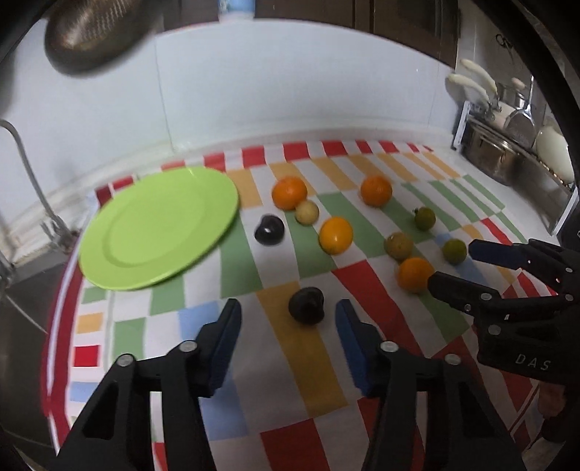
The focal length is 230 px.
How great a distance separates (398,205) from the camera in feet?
0.903

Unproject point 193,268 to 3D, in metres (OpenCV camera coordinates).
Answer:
(-0.091, 0.030, 0.196)

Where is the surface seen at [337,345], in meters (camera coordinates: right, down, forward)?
(0.035, 0.079, 0.146)

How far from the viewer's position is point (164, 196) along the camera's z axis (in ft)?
0.917

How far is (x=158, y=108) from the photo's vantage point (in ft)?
0.857

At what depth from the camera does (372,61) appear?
1.023 feet

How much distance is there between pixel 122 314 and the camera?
155 mm

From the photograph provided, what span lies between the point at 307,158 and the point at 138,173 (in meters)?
0.288

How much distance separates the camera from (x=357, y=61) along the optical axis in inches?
12.08

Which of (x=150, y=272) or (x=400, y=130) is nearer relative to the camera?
(x=150, y=272)

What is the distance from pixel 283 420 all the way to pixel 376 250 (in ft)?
0.572

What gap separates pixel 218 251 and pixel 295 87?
0.973ft

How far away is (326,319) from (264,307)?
4.9 centimetres

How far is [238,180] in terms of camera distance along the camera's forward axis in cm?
31.2

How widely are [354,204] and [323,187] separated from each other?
0.170 ft

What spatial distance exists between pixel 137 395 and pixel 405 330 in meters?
0.178

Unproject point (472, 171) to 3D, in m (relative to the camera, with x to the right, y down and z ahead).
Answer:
(0.454, -0.165, 0.406)

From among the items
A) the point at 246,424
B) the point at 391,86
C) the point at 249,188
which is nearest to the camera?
the point at 246,424

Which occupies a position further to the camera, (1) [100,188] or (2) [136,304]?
(1) [100,188]

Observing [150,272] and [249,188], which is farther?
[249,188]

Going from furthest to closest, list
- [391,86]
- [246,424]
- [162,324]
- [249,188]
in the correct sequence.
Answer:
1. [391,86]
2. [249,188]
3. [162,324]
4. [246,424]

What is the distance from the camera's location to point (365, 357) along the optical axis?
71 mm

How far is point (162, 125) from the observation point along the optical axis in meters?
0.282
